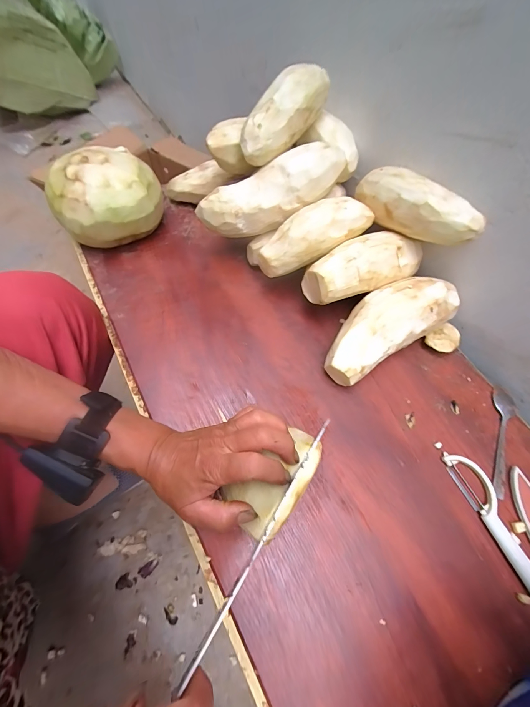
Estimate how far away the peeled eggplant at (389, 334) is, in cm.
36.2
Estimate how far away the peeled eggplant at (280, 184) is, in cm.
37.5
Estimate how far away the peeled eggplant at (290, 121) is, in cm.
35.9
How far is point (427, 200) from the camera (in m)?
0.33
